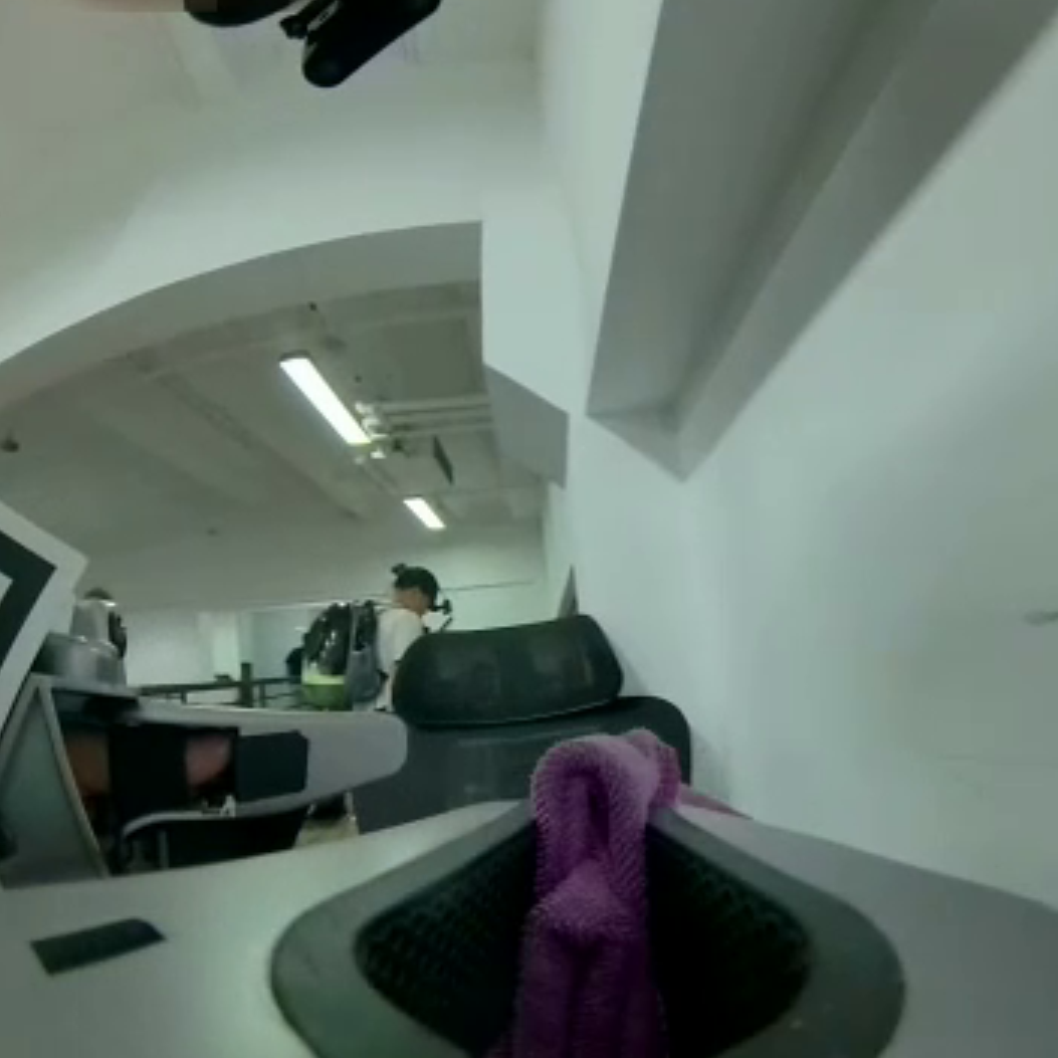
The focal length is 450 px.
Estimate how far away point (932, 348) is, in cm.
26.7
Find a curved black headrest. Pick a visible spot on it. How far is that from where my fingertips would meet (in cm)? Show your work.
Where the fingertips would meet: at (571, 805), depth ≈ 10.7 cm
Curved black headrest: at (532, 670), depth ≈ 77.2 cm
Forward = object depth − fingertip depth = 77.2 − 10.7 = 66.5 cm
Right of the fingertips ≈ -11.0 cm
Down from the fingertips ≈ 8.3 cm
Straight-line distance = √(forward² + right² + down²) = √(66.5² + (-11.0)² + 8.3²) = 67.9 cm
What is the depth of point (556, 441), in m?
1.043
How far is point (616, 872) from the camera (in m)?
0.097
